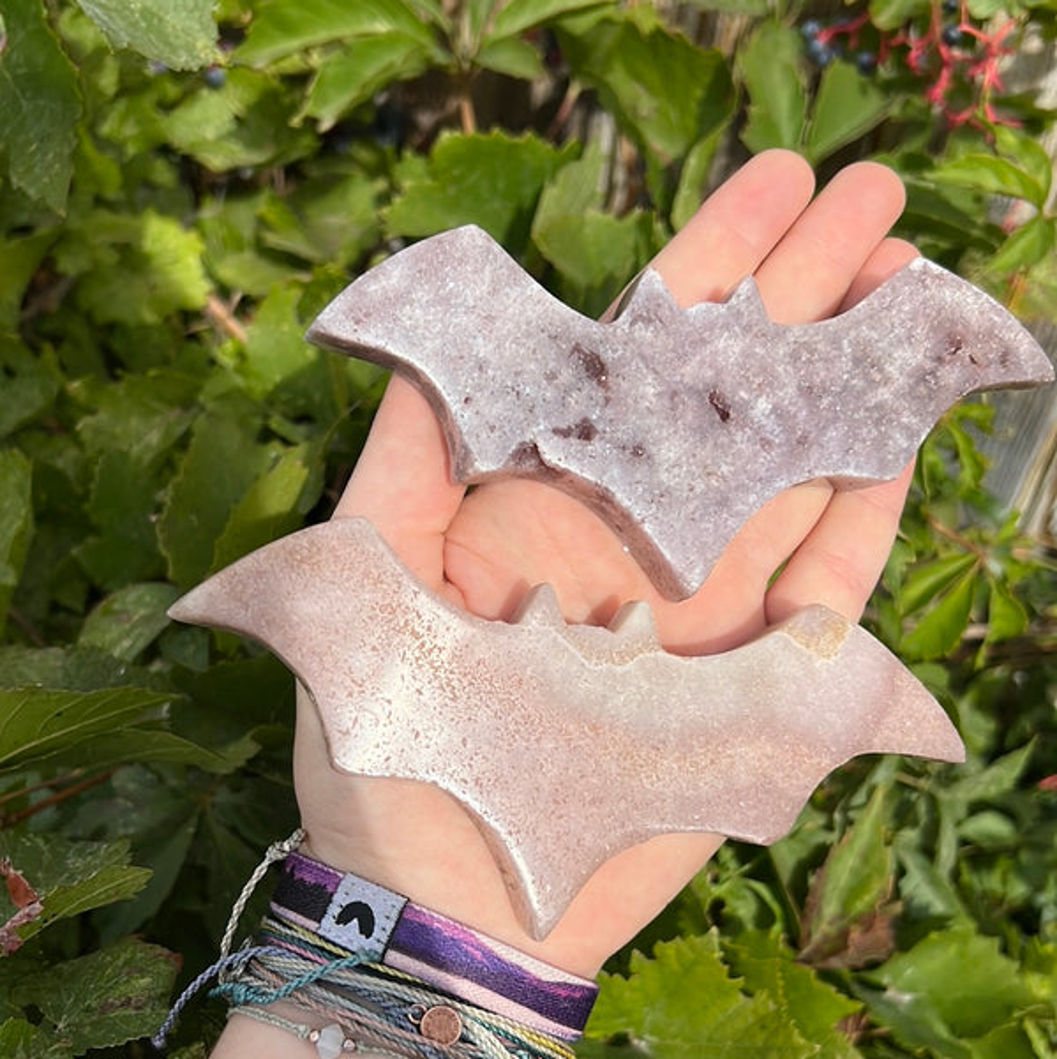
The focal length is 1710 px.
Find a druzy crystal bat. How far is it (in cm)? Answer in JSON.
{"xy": [565, 710], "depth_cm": 32.4}
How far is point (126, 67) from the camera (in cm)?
41.2
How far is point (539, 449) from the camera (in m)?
0.332
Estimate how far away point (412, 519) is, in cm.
33.7
